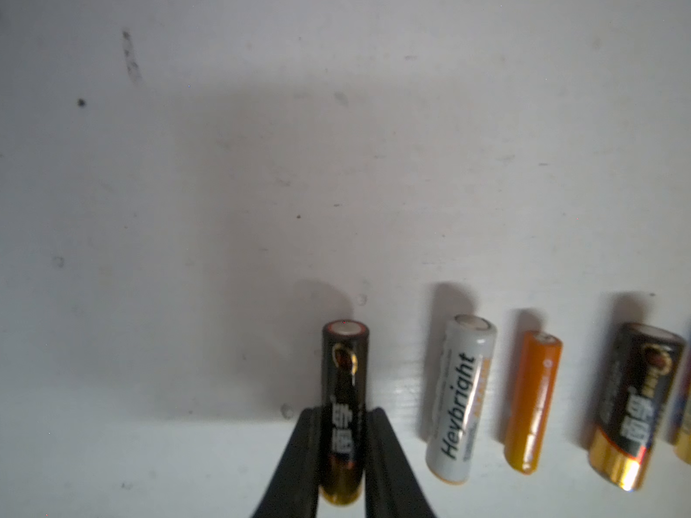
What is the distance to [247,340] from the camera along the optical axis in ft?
0.313

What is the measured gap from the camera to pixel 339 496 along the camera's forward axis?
0.083 meters

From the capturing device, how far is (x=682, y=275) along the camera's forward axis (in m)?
0.094

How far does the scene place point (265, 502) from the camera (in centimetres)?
6.1

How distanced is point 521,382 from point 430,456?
0.037 m

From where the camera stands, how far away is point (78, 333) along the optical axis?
9.4cm

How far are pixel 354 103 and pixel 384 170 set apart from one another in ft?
0.063

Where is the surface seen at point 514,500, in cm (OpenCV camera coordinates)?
(6.3, 8.4, 11.0)

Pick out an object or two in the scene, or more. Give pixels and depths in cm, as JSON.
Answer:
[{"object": "black-and-gold battery", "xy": [344, 360], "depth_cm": 8.2}, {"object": "fatter black-gold battery", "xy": [634, 405], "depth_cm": 9.0}, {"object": "white worktop", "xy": [112, 224], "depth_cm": 8.7}, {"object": "white Heybright battery", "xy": [459, 400], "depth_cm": 8.7}, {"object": "orange battery", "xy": [532, 400], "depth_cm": 9.3}]

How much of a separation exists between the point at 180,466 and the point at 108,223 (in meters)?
0.082

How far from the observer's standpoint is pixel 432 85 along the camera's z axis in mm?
81

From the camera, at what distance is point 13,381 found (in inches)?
3.80

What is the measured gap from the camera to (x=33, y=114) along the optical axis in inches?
3.19

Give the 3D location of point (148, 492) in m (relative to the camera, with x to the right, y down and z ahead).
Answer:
(-0.071, 0.079, 0.106)

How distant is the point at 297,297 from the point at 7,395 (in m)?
0.102

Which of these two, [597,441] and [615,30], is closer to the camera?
[615,30]
